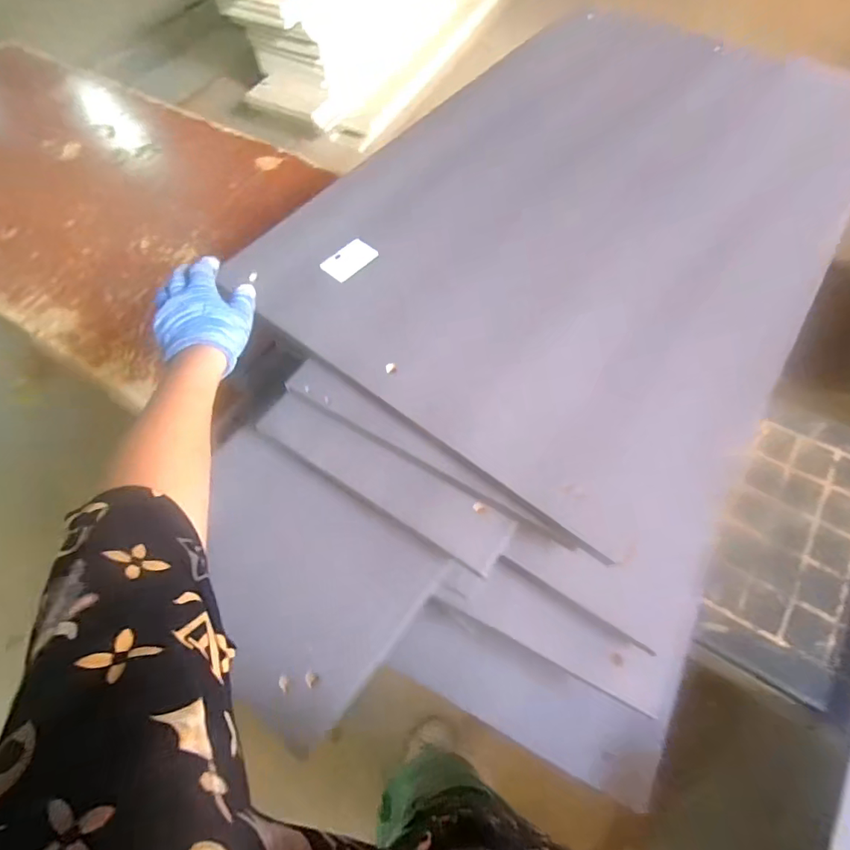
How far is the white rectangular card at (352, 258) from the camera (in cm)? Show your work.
Opposite edges: (328, 275), (368, 245)
True span ≈ 6.1 cm
Span in pixels = √((368 - 328)² + (275 - 245)²) = 50 px
Focal length ≈ 500 px
Depth = focal length · true span / span in pixels = 500 · 6.1 / 50 = 61.0 cm
